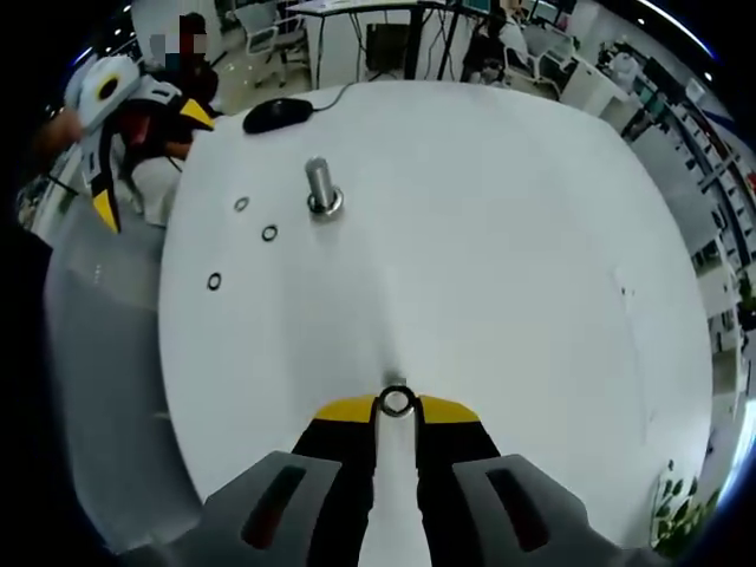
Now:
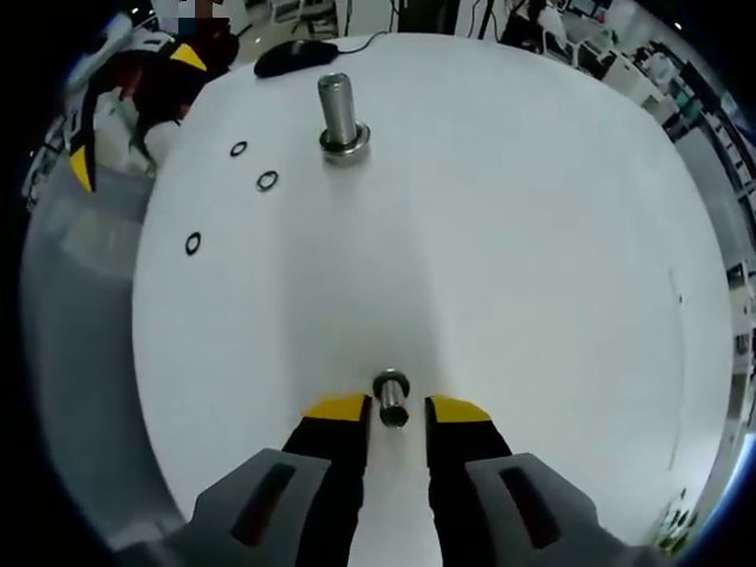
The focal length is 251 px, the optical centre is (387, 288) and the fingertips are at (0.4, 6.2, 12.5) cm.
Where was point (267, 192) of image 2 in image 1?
[270, 243]
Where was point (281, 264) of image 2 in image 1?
[286, 297]
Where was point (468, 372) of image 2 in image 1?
[445, 373]
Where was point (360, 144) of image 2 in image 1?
[337, 205]
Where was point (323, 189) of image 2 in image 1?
[312, 241]
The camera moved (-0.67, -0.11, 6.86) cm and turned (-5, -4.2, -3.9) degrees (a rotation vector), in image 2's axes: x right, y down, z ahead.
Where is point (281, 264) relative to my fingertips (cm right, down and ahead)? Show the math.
Same point in image 1: (286, 297)
Lens distortion: small
Corrected for the turn = (286, 297) rotated by (5, 4.2, 3.9) degrees = (307, 269)
Shift in x = 307 − 281 = 26 px
Pixels from centre = 307 − 387 = -80 px
Depth = (focal length × move right − pixels from centre × move ahead) / shift = (251 × (-0.67) − (-80) × 6.86) / 26 = (-168.17 − (-548.8)) / 26 = 380.63 / 26 = 14.6 cm
Right of the camera ≈ -6.6 cm
Down from the camera ≈ -1.5 cm
Offset = (right, down, depth) − fingertips = (-6.6, -1.5, 14.6) − (0.4, 6.2, 12.5) = (-7.0, -7.7, 2.1) cm
If I closed now, would that point be between the fingertips? no
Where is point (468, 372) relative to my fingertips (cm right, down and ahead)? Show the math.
Same point in image 1: (445, 373)
Lens distortion: too large to triangulate
Depth ≈ 13.4 cm
Right of the camera ≈ 4.7 cm
Down from the camera ≈ 4.8 cm
Offset = (right, down, depth) − fingertips = (4.7, 4.8, 13.4) − (0.4, 6.2, 12.5) = (4.3, -1.4, 0.9) cm
If I closed now, would that point be between the fingertips? maybe
